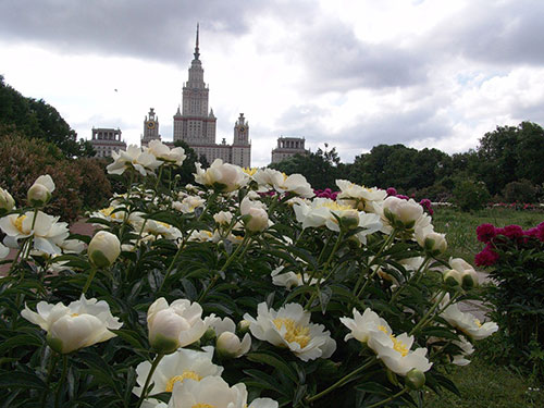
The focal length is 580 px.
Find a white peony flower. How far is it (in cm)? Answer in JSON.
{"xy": [74, 323], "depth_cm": 67.1}
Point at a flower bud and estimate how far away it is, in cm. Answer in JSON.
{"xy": [174, 324], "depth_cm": 67.5}
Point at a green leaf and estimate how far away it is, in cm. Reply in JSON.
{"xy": [273, 362], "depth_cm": 83.3}
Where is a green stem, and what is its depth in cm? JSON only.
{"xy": [343, 380], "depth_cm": 84.8}
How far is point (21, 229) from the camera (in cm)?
105.2
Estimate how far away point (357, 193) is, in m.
1.231
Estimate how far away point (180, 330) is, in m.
0.678
